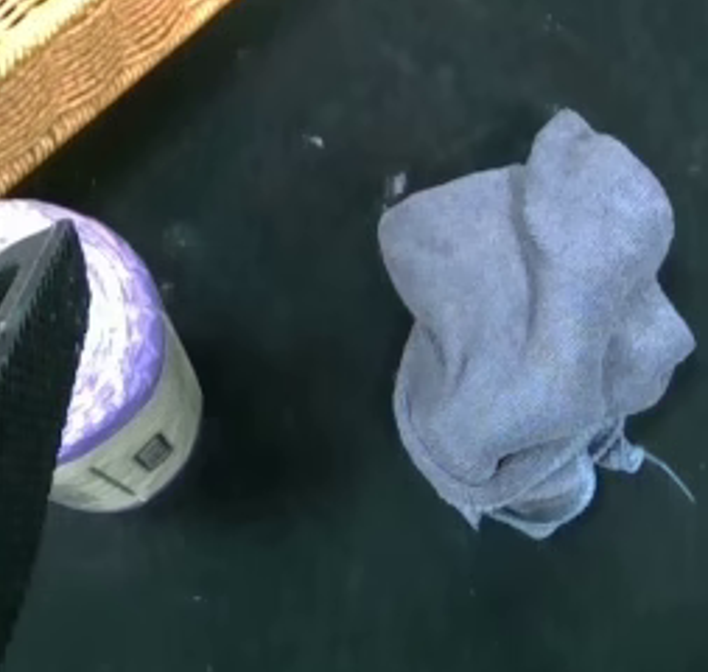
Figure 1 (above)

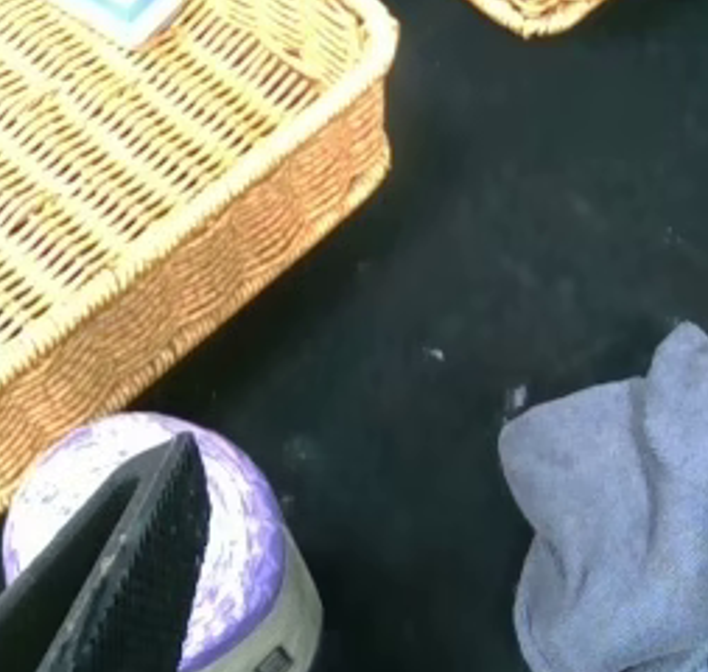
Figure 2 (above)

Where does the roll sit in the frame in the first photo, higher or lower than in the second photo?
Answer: higher
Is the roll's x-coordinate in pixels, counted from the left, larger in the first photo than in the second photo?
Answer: no
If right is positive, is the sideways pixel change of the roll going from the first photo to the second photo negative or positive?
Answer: positive
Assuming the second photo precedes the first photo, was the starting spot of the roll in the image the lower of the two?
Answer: yes
